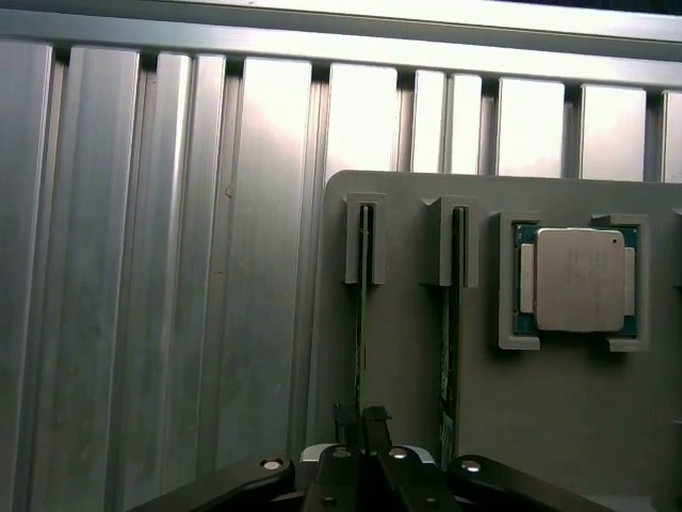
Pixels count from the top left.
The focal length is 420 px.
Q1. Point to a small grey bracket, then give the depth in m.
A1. (379, 241), 0.162 m

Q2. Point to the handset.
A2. Not found.

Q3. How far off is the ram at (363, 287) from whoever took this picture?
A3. 0.162 m.

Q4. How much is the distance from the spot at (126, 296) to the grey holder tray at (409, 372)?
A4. 0.130 m.

